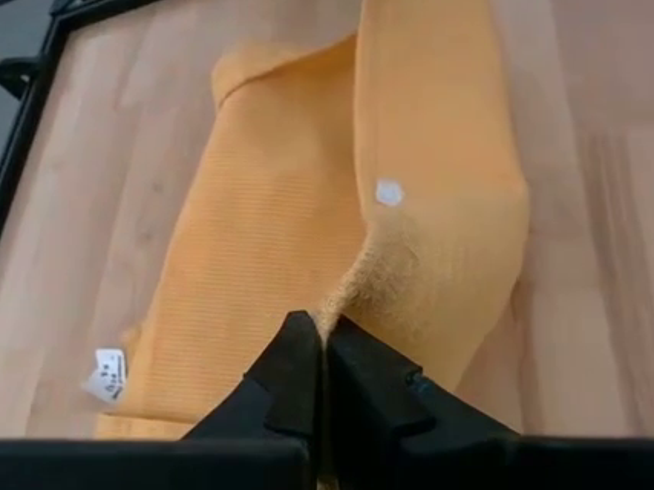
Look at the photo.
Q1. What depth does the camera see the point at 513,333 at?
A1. roughly 30.5 cm

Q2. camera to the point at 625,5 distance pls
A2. roughly 38.0 cm

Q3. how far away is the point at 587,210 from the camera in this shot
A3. roughly 32.5 cm

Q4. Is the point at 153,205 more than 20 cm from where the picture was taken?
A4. yes

